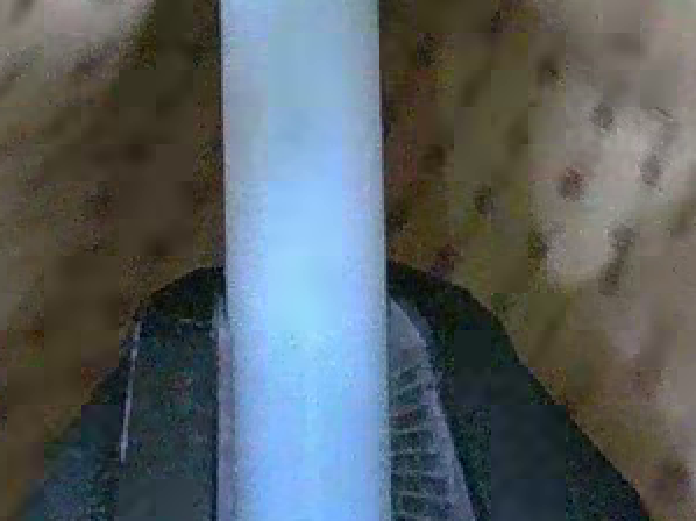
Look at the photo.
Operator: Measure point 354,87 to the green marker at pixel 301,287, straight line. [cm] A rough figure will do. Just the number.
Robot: 2
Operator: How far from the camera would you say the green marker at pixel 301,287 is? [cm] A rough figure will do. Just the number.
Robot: 8
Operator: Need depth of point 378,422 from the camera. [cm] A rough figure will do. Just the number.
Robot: 8
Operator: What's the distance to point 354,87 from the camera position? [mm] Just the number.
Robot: 80
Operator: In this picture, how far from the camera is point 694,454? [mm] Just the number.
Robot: 75
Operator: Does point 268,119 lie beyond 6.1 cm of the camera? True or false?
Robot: true
